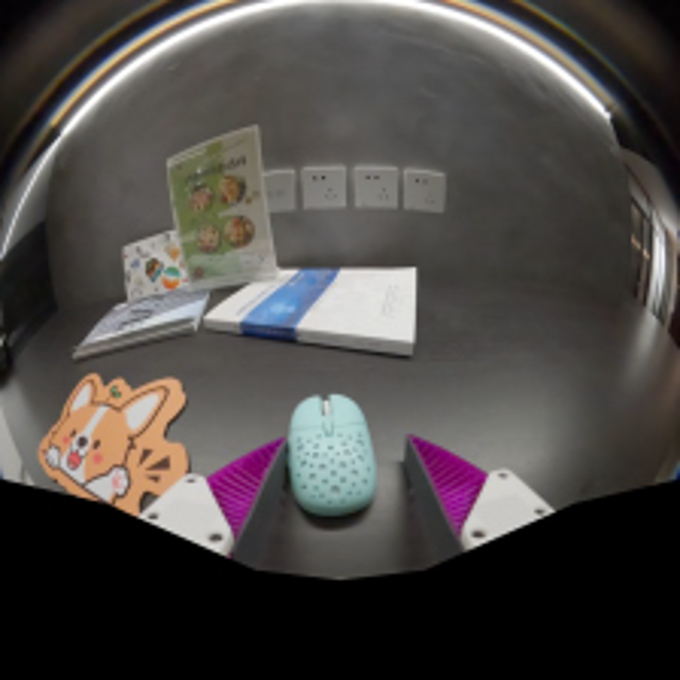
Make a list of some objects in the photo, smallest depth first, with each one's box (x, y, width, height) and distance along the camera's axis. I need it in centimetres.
- mint green computer mouse: [288, 395, 88, 121]; 14.0 cm
- white and blue book: [203, 267, 213, 88]; 36.3 cm
- small notebook: [167, 124, 112, 167]; 39.6 cm
- small notebook: [73, 291, 136, 70]; 40.3 cm
- white wall socket: [264, 170, 34, 42]; 45.8 cm
- white wall socket: [404, 167, 42, 45]; 46.1 cm
- white wall socket: [355, 167, 46, 42]; 46.4 cm
- white wall socket: [301, 167, 45, 42]; 46.4 cm
- small notebook: [121, 231, 67, 70]; 50.2 cm

